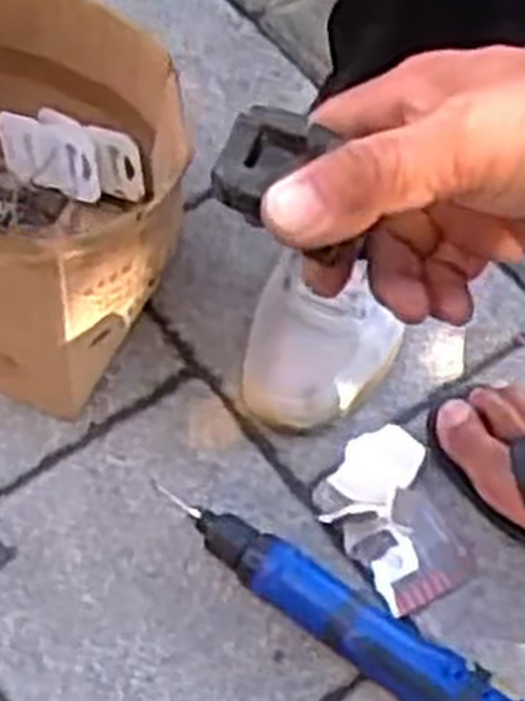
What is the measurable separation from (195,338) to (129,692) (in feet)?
0.900

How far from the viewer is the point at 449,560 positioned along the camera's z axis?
832 mm

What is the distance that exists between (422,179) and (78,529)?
1.675 ft

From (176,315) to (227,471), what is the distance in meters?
0.135

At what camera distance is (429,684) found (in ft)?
2.431

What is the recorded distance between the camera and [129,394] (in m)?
0.877

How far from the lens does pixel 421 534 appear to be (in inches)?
32.96

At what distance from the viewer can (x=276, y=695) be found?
78.0 centimetres

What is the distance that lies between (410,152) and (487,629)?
50.8 cm

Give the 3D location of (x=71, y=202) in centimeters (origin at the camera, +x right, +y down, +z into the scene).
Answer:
(-15.3, -11.8, 93.2)

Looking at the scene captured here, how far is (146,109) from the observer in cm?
81.6

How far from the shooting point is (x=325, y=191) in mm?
380

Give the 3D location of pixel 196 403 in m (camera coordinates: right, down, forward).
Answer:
(-0.049, 0.040, 0.877)

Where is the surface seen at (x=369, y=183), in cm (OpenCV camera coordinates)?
(3.3, -5.2, 37.6)

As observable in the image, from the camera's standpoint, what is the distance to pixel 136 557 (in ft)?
2.675

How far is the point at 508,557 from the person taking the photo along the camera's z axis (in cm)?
83.9
